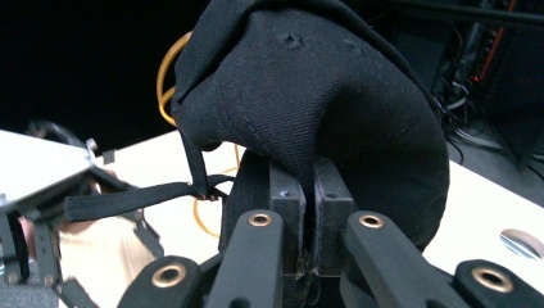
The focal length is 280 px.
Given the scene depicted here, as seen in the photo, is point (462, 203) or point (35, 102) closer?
point (462, 203)

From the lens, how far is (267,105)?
0.083 meters

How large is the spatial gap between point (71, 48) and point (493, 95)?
6.498 ft

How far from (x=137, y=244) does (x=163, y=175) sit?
147 mm

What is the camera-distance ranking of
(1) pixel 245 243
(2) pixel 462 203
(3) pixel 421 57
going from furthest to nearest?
(3) pixel 421 57, (2) pixel 462 203, (1) pixel 245 243

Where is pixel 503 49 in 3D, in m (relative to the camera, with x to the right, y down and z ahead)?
(1.211, -0.545, 1.445)

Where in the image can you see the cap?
(308, 96)

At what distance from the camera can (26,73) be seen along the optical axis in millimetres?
901

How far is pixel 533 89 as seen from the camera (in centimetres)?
124.0

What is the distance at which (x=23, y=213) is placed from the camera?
0.226m

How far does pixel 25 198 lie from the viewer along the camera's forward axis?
0.718 feet

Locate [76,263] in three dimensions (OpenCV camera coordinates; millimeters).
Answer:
(-262, 148, 371)

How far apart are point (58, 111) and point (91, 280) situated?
89.8 cm

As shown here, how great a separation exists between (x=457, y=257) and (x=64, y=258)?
0.513m

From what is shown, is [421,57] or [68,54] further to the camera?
[421,57]

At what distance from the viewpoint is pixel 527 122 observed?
126.0cm

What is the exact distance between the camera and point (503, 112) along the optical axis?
143.1 cm

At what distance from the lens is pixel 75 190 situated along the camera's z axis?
24.8cm
